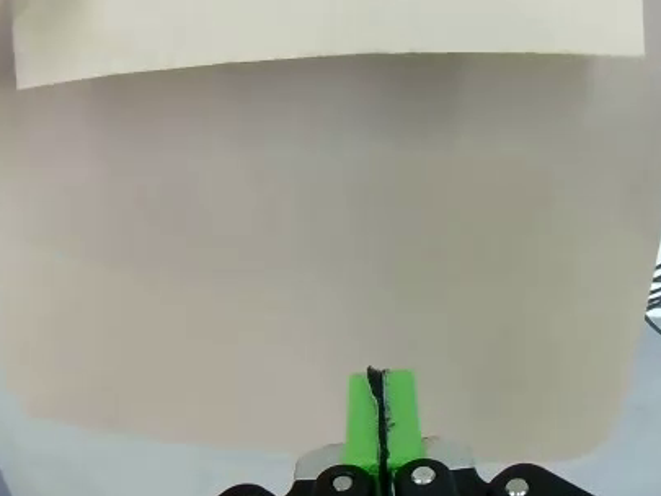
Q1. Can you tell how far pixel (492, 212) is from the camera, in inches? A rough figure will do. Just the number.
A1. 16

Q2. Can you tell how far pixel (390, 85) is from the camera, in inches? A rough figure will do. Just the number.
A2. 15

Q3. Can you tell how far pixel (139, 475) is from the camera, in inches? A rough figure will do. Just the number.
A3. 69

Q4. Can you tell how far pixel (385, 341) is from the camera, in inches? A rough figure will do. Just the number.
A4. 18

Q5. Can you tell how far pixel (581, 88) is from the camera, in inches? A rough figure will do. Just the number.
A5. 15

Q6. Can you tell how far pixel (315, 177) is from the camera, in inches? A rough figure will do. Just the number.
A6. 16

